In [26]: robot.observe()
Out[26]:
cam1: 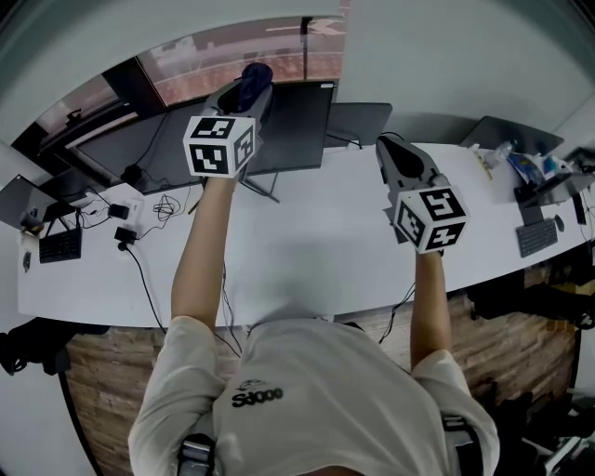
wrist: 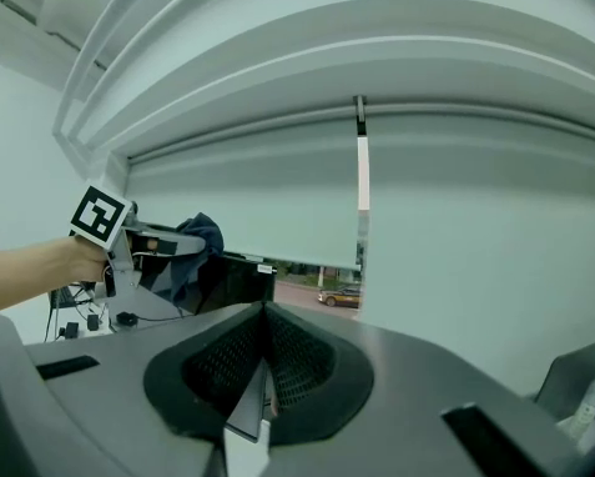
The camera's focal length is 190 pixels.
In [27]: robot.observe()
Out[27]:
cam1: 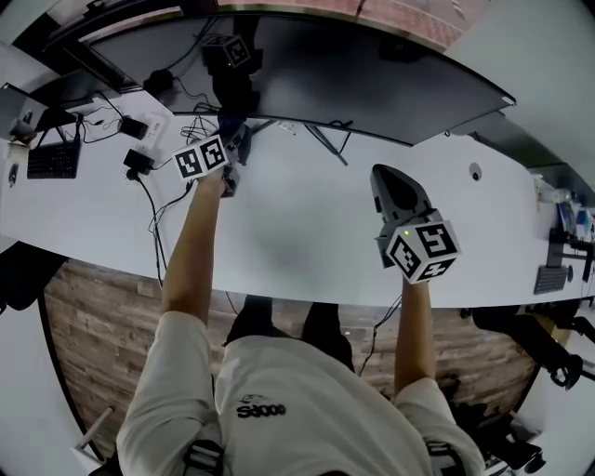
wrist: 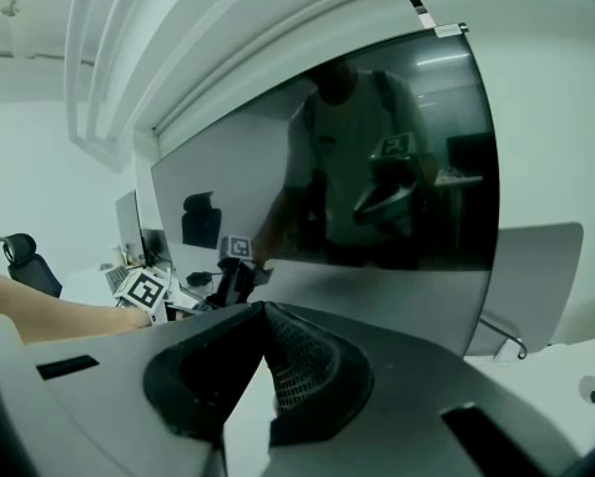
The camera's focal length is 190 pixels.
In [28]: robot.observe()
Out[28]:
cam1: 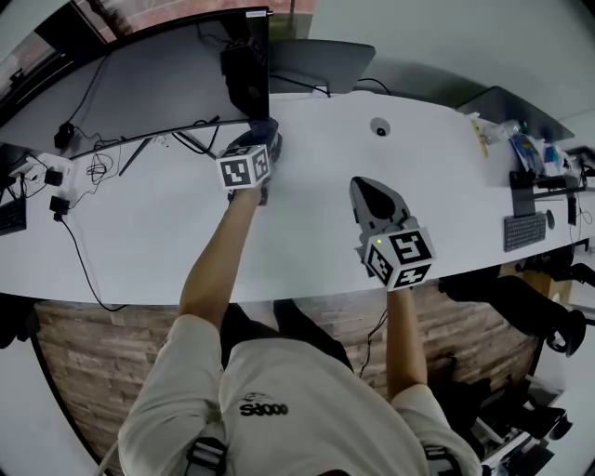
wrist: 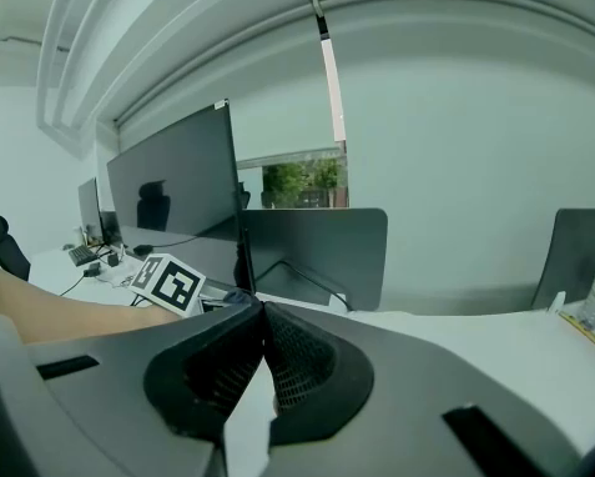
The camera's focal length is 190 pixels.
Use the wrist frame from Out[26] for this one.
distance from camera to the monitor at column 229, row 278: 0.280 m
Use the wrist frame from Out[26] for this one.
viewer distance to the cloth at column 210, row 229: 0.282 m
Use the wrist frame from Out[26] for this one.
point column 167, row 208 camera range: 0.956 m
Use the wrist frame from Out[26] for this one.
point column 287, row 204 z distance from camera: 0.723 m
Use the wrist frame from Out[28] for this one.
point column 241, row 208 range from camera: 0.311 m
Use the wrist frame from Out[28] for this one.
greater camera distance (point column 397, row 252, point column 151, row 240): point column 397, row 252
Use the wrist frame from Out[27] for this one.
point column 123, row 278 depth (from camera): 0.778 m
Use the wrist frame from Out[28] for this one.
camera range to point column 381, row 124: 0.530 m
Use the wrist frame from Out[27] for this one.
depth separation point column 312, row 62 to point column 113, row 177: 0.894 m
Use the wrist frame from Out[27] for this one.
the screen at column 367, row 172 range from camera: 0.163 m
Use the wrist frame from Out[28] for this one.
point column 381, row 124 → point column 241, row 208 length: 0.532 m
